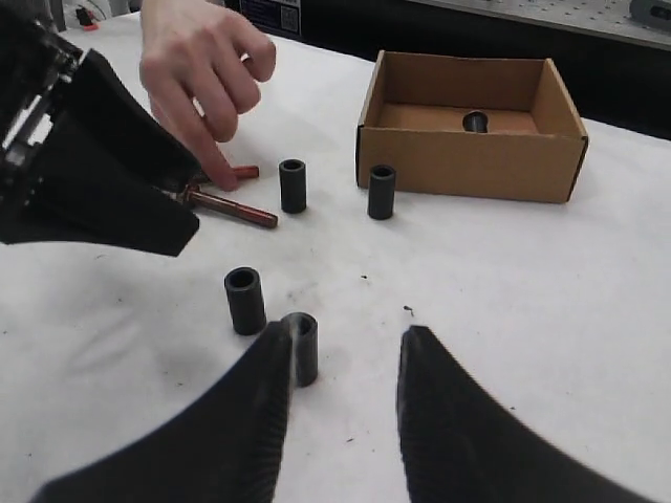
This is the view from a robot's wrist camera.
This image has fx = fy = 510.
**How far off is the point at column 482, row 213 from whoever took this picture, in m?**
~0.344 m

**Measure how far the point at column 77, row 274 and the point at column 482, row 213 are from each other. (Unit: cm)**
~25.4 cm

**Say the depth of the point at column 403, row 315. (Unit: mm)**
~269 mm

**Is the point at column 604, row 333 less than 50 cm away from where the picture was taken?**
yes

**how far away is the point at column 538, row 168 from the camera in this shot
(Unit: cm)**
~34.3 cm

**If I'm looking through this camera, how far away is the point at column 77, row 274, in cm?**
~29.2 cm

